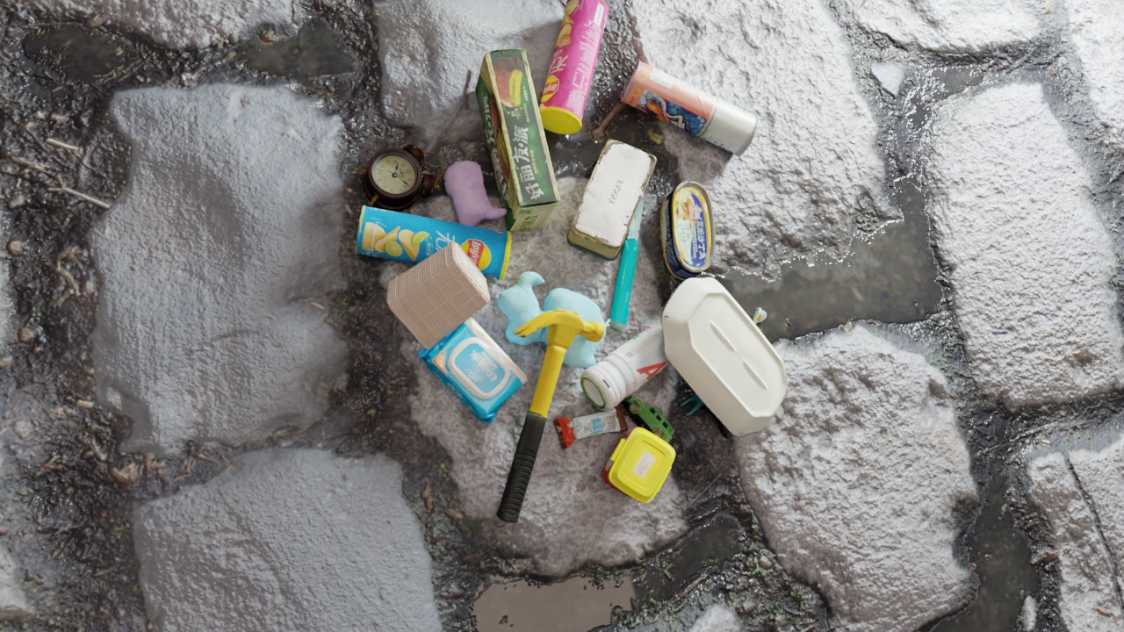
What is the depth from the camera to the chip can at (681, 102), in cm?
128.0
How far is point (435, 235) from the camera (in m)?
1.103
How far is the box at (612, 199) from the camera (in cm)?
121.8
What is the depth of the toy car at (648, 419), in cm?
117.8
